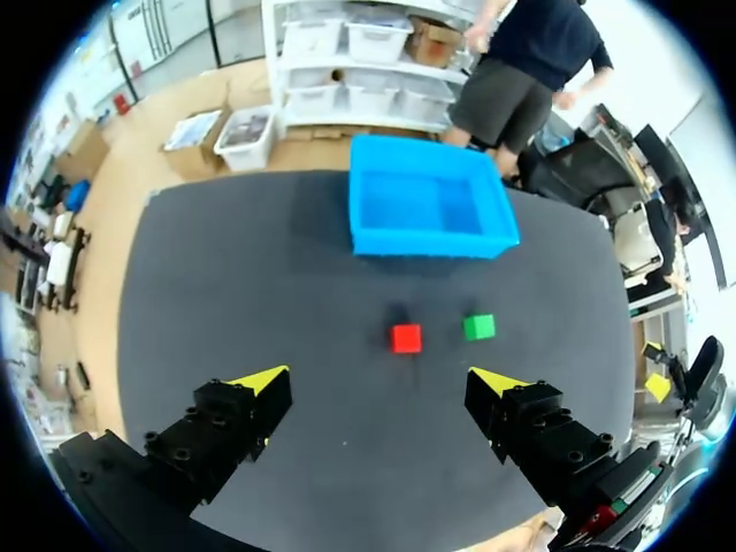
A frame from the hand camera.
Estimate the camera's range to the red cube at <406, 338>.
Approximately 10.8 inches.
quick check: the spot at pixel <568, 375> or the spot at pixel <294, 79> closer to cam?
Looks like the spot at pixel <568, 375>.
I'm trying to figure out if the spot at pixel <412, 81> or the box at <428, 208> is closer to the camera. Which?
The box at <428, 208> is the nearer one.
